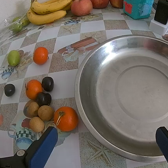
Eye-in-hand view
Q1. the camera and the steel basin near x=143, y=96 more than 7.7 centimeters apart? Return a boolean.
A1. true

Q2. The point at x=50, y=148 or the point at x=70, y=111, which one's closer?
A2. the point at x=50, y=148

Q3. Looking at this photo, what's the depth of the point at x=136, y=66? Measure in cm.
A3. 21.7 centimeters

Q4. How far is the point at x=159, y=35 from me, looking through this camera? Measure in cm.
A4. 26.0 centimeters

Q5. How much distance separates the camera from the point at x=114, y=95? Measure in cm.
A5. 19.3 centimeters

